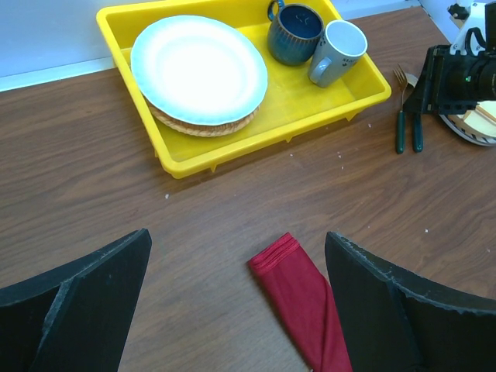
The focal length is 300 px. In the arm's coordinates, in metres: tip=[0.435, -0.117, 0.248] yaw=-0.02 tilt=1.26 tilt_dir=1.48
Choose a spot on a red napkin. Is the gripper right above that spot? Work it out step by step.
Red napkin: at (300, 294)
Where the gripper would land: (198, 284)
Offset right in the picture: about 0.121 m
Offset up in the picture: about -0.009 m
Picture right, in the arm's axes = (cos(yaw), sin(yaw)) = (cos(-0.02), sin(-0.02)) = (1.000, -0.020)
Picture up, in the arm's axes = (-sin(yaw), cos(yaw)) = (0.020, 1.000)
Move = offset right * picture right + offset up * picture up = 0.121 * (1.000, -0.020) + (-0.009) * (0.020, 1.000) = (0.121, -0.011) m
Goal = tip + move = (0.435, -0.117) + (0.121, -0.011) = (0.556, -0.128) m
Distance to move = sqrt(0.121^2 + (-0.011)^2) = 0.121 m
Lined up (within 0.02 m)? 0.121 >= 0.02, so no
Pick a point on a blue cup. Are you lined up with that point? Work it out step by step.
Blue cup: at (297, 27)
Where the gripper would land: (198, 284)
Offset right in the picture: about 0.125 m
Offset up in the picture: about 0.396 m
Picture right, in the arm's axes = (cos(yaw), sin(yaw)) = (cos(-0.02), sin(-0.02)) = (1.000, -0.020)
Picture up, in the arm's axes = (-sin(yaw), cos(yaw)) = (0.020, 1.000)
Move = offset right * picture right + offset up * picture up = 0.125 * (1.000, -0.020) + 0.396 * (0.020, 1.000) = (0.133, 0.394) m
Goal = tip + move = (0.435, -0.117) + (0.133, 0.394) = (0.568, 0.277) m
Distance to move = sqrt(0.133^2 + 0.394^2) = 0.416 m
Lined up (within 0.02 m)? 0.416 >= 0.02, so no
